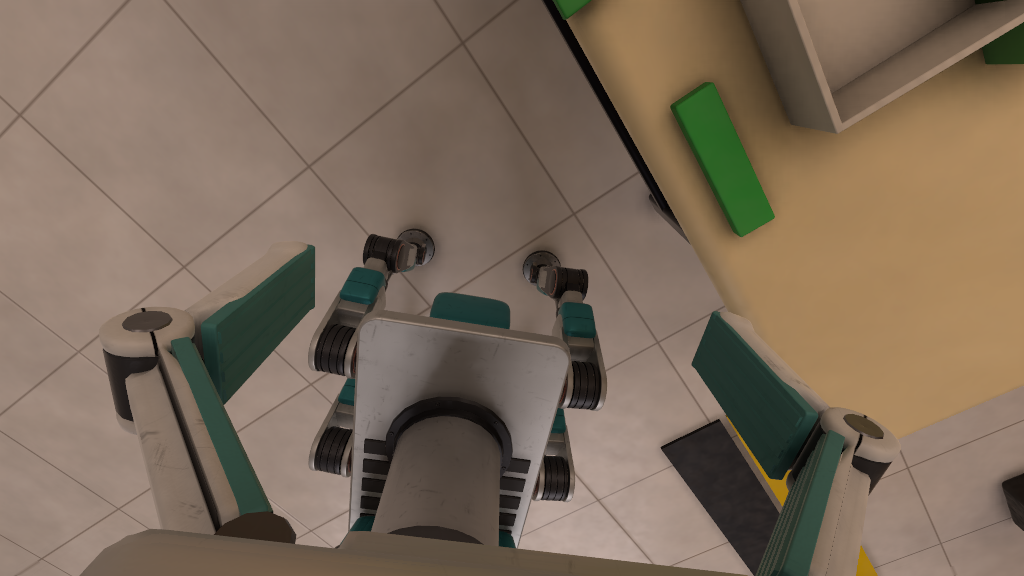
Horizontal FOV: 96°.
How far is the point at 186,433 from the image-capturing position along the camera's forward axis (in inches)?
3.23

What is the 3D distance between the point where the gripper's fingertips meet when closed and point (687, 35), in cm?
26.8

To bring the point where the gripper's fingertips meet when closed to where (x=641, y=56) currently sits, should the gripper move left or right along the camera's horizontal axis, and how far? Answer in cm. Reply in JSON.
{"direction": "right", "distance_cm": 9.1}

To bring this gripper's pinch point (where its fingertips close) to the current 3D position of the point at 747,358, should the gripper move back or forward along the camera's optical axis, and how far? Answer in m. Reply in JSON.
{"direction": "back", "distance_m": 0.025}

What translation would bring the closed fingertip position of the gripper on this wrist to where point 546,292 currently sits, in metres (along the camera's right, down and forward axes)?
(0.071, 0.002, 0.793)

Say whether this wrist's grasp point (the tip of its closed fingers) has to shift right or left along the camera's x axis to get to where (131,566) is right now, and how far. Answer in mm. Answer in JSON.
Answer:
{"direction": "left", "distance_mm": 36}

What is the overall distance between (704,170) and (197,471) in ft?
1.191

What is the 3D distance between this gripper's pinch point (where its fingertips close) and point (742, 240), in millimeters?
294

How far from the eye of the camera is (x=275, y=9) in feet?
3.122

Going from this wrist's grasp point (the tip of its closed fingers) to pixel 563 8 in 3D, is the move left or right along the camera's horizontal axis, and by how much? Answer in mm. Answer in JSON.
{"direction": "right", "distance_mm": 33}

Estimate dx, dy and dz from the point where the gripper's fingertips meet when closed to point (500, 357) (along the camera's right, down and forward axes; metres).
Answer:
(-0.017, 0.091, 0.485)

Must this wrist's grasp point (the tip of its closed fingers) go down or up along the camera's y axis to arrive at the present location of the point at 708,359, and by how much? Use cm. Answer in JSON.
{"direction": "down", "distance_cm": 1.9}

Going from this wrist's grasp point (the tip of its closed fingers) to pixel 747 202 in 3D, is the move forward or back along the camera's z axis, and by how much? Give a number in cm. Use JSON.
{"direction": "forward", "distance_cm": 18.8}

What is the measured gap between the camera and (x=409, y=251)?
959mm

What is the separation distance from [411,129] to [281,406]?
914 millimetres

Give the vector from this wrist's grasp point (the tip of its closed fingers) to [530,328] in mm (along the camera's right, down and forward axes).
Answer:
(50, 104, 1107)

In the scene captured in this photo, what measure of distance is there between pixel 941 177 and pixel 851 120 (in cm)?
14.4

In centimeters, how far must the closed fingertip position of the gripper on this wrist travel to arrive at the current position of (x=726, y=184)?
25.9

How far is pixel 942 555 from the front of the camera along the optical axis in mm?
1703

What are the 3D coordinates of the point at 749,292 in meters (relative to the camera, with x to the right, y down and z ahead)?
(0.210, 0.004, 0.410)
